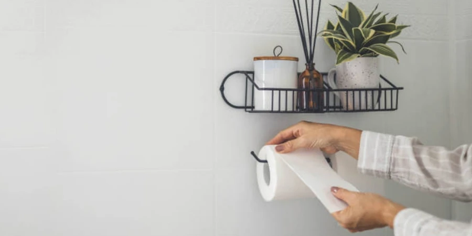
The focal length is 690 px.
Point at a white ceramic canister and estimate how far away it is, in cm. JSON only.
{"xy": [275, 79], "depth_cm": 124.8}
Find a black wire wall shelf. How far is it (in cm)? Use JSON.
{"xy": [325, 94], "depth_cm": 135.6}
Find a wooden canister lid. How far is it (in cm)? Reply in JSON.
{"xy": [276, 59], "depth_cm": 124.9}
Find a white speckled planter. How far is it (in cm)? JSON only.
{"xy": [356, 81], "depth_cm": 127.1}
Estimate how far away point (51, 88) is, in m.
1.238
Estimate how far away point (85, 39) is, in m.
1.251
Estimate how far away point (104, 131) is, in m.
1.259
